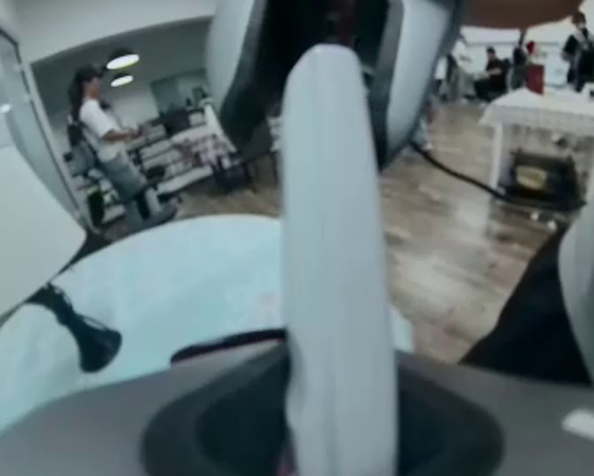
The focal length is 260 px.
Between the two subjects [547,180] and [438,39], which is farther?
[547,180]

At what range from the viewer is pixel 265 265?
54.0 centimetres

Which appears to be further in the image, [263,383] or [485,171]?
[485,171]

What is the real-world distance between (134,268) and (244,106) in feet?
2.209

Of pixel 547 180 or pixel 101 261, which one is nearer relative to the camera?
pixel 101 261

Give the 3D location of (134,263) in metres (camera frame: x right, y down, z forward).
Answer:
(-0.422, 0.072, 0.644)

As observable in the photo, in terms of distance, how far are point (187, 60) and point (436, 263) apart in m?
4.588

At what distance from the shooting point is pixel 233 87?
88 millimetres

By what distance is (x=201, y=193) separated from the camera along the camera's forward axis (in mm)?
3284

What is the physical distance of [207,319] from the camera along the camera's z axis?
17.59 inches

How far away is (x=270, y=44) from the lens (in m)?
0.102

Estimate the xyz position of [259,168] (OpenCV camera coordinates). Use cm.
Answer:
(-51.6, -95.4, 356.5)

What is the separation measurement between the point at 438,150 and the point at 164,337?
3.375 meters

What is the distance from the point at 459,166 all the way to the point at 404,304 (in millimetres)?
1960

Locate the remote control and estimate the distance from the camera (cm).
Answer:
(334, 291), 6.5 cm

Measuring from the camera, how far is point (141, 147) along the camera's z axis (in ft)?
9.929

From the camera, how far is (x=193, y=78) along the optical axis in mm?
3823

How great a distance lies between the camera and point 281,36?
0.109 m
